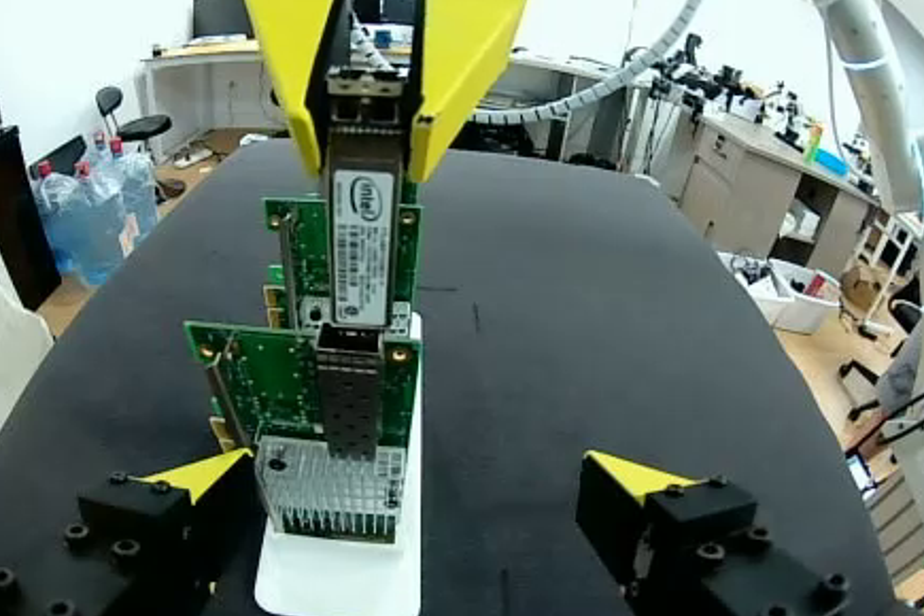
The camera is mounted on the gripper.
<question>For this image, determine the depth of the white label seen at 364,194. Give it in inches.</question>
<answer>Close to 3.7 inches.</answer>
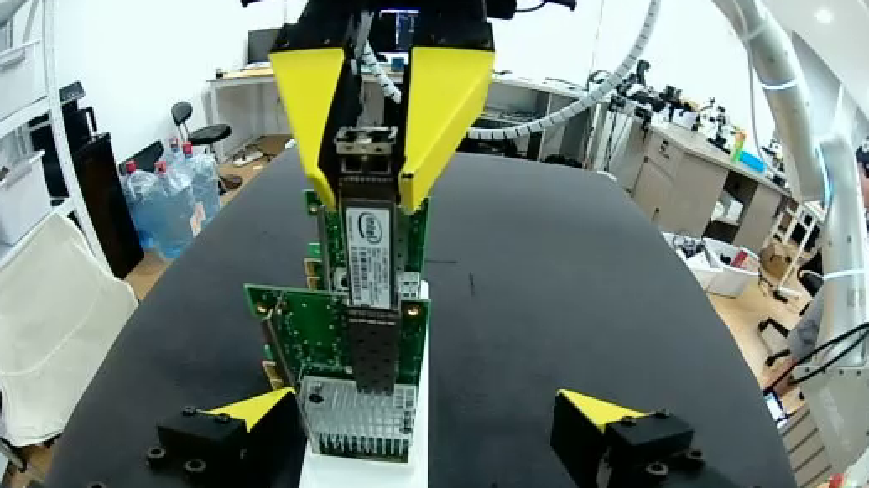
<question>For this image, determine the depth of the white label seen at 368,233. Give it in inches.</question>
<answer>Close to 3.7 inches.</answer>
